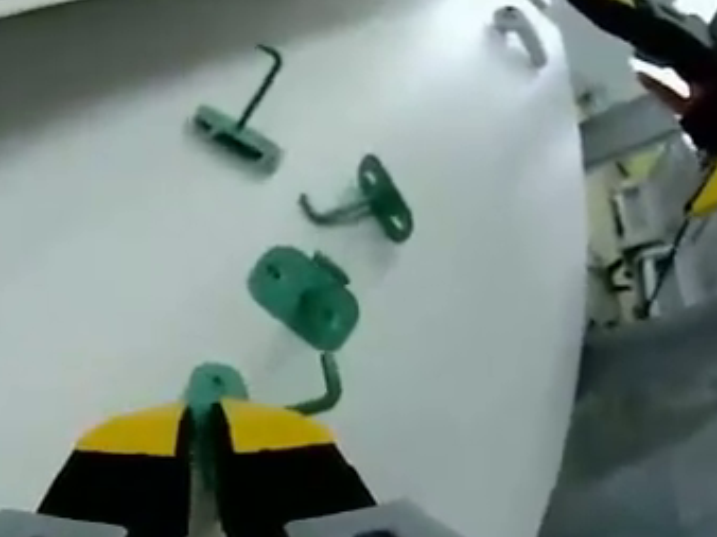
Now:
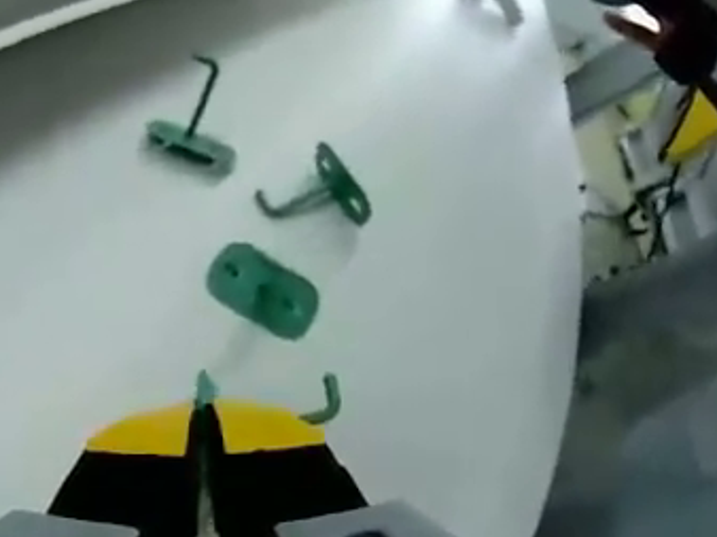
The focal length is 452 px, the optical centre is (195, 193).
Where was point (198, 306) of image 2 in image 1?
[236, 305]
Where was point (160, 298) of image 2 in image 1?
[197, 293]
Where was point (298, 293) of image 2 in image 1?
[339, 305]
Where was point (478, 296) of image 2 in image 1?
[496, 326]
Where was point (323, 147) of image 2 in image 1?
[370, 159]
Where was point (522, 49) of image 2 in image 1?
[544, 91]
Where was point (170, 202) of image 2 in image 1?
[212, 193]
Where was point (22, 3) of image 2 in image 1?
out of view
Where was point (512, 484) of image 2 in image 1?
[513, 515]
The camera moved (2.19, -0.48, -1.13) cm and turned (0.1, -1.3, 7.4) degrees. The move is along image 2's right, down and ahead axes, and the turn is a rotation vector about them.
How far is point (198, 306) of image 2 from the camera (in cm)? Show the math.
In image 1: (236, 305)
Lens distortion: small
Without the rotation = (236, 305) rotated by (-0.1, 1.3, -7.4) degrees = (261, 299)
Disparity in x = 261 - 198 = 63 px
Pixels from centre = 261 - 195 = 66 px
Depth = (focal length · move right - pixels from centre · move ahead) / disparity = (452 · 2.19 - 66 · (-1.13)) / 63 = (989.88 - (-74.58)) / 63 = 1064.46 / 63 = 16.9 cm
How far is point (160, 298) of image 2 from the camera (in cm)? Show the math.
In image 1: (197, 293)
Lens distortion: small
Without the rotation = (197, 293) rotated by (-0.1, 1.3, -7.4) degrees = (220, 292)
Disparity in x = 220 - 160 = 60 px
Pixels from centre = 220 - 195 = 25 px
Depth = (focal length · move right - pixels from centre · move ahead) / disparity = (452 · 2.19 - 25 · (-1.13)) / 60 = (989.88 - (-28.25)) / 60 = 1018.13 / 60 = 17.0 cm
